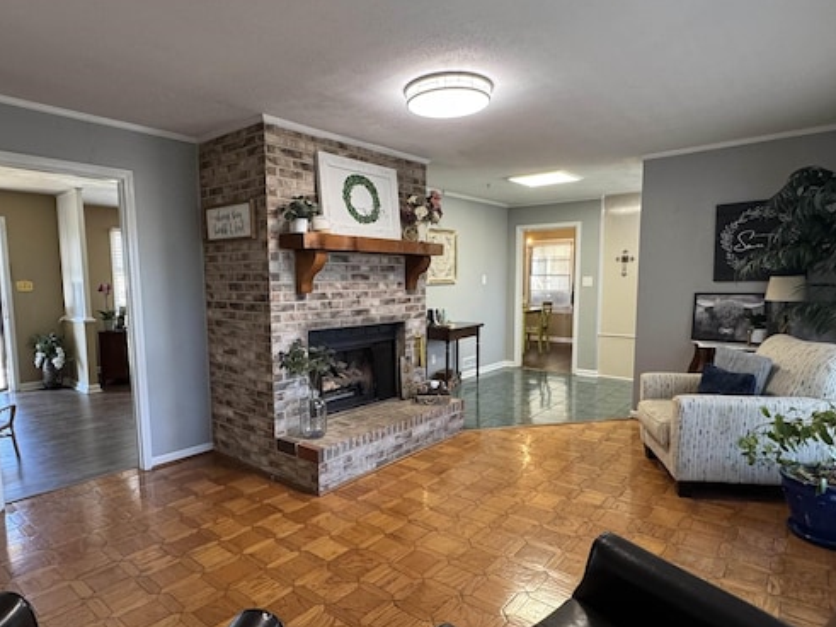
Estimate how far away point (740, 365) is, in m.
3.346
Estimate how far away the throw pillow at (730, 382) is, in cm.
322.9
